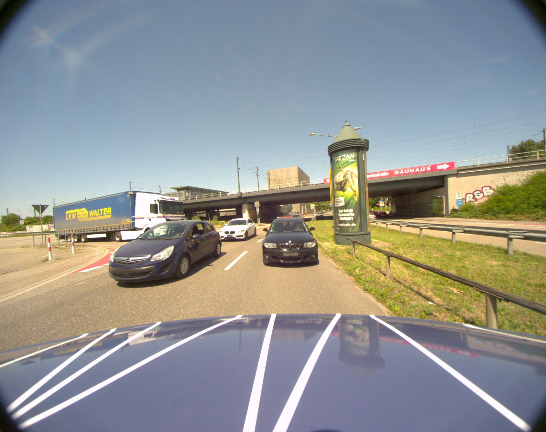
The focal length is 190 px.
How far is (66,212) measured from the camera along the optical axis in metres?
19.8

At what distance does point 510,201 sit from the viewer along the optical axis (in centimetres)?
2061

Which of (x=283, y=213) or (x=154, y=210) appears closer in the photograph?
(x=154, y=210)

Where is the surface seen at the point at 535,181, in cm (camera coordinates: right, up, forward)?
(2868, 402, 2104)

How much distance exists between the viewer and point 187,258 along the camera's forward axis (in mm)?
5094

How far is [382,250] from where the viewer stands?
7423 millimetres

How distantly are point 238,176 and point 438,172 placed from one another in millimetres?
34562

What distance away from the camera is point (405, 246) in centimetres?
794

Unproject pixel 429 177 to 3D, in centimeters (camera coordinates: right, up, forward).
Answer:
(2257, 595, 2779)

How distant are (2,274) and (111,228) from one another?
1035 cm

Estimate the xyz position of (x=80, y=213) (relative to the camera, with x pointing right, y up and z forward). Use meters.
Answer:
(-18.83, 0.47, 18.64)

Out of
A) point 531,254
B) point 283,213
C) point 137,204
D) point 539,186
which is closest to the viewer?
point 531,254

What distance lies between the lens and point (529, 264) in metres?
5.27

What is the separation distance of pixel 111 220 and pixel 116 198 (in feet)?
6.82

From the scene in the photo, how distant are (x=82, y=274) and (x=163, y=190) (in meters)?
76.6

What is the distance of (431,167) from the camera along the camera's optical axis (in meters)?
27.7

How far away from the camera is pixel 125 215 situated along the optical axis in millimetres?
15689

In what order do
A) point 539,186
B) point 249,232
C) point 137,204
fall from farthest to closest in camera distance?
point 539,186 → point 137,204 → point 249,232

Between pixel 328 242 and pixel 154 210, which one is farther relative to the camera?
pixel 154 210

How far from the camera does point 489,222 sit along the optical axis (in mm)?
19931

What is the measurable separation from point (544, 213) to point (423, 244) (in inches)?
820

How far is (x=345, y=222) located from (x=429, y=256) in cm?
292
